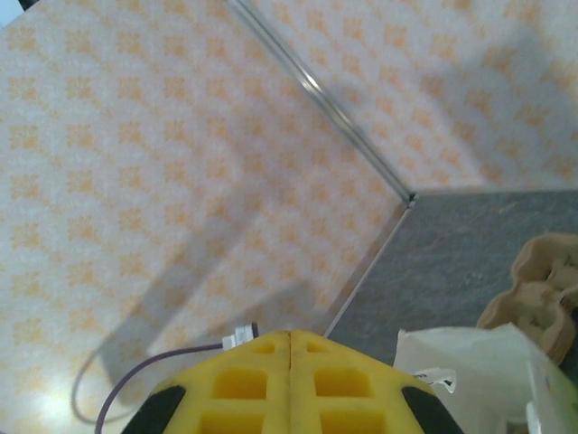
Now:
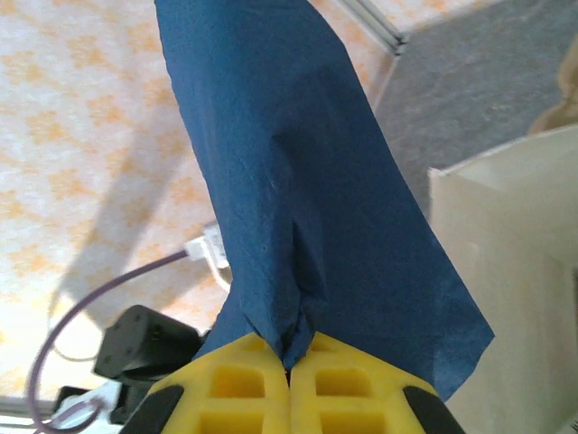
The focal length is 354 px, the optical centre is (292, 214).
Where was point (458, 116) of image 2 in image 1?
[446, 273]
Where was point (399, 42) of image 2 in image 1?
[411, 199]
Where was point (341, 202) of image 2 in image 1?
hidden
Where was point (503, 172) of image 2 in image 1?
[443, 343]
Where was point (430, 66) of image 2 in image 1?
[431, 226]
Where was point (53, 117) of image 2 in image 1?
[138, 213]
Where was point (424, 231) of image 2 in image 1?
hidden
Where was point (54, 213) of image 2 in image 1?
[114, 285]
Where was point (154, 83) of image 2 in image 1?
[216, 200]
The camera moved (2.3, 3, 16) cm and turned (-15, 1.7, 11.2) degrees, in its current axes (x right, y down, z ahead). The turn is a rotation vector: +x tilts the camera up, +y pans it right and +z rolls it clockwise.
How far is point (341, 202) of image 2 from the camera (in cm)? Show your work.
In image 1: hidden, so can't triangulate
Estimated depth ≈ 11.0 cm
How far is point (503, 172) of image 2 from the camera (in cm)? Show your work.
In image 1: (443, 343)
Lens distortion: small
With the camera's turn undone = (443, 343) rotated by (15, -1.7, -11.2) degrees = (436, 216)
Shift in x = 436 - 503 = -67 px
Pixels from centre = 436 - 292 = 144 px
Depth = (focal length * move right - pixels from centre * move ahead) / shift = (354 * 2.3 - 144 * 16) / (-67) = (814.2 - 2304) / (-67) = -1489.8 / (-67) = 22.2 cm
